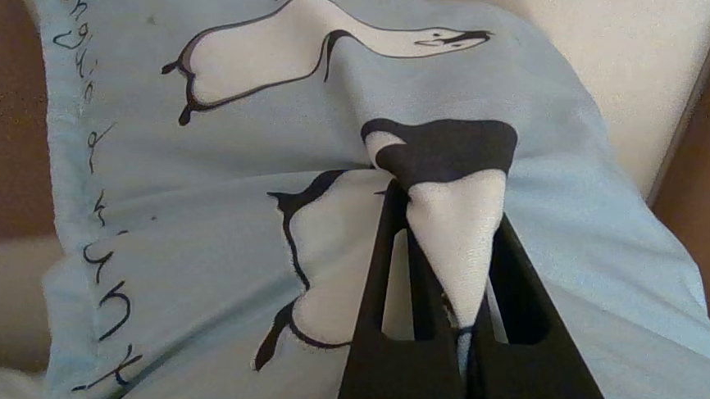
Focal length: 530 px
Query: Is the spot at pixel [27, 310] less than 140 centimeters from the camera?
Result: yep
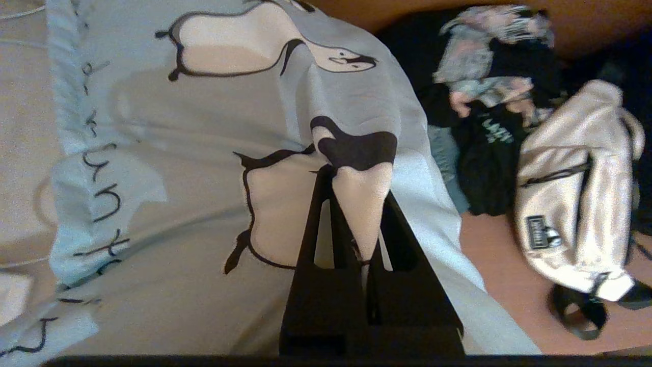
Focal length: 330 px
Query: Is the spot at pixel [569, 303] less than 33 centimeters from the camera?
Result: nope
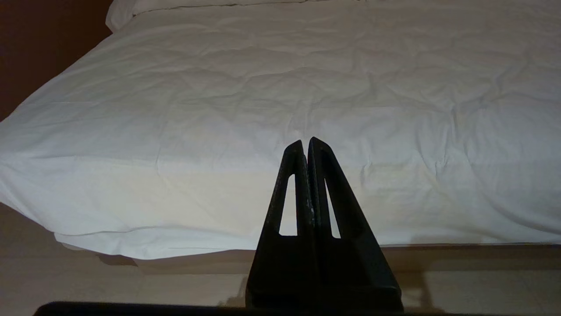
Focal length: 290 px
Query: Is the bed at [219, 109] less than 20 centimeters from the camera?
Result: nope
